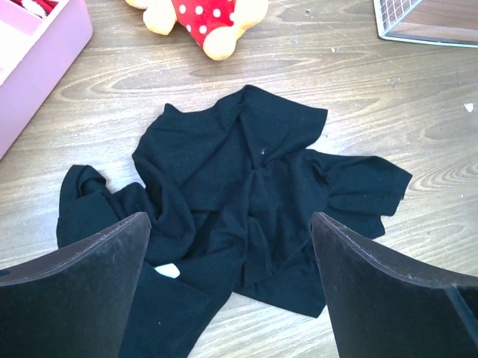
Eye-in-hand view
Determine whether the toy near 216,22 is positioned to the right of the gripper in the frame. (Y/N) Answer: N
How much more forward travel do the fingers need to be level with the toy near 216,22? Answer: Approximately 27.1 cm
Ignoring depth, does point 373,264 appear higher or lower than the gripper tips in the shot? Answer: Lower
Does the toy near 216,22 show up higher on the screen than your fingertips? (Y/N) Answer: Y
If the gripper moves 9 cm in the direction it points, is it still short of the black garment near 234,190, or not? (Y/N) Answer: Y
